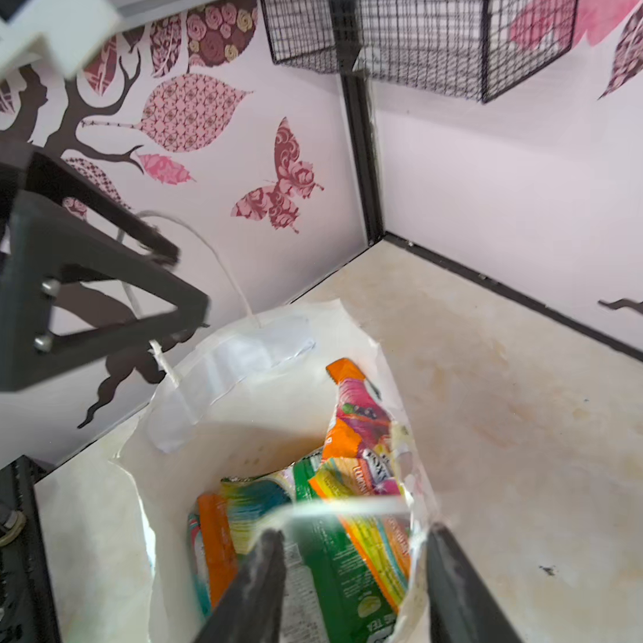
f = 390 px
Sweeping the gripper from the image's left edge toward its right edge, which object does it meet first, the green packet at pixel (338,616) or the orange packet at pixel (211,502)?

the orange packet

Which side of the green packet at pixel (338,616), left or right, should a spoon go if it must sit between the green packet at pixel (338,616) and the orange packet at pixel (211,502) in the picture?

left

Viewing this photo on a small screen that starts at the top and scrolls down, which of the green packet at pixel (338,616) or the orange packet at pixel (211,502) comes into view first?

the orange packet

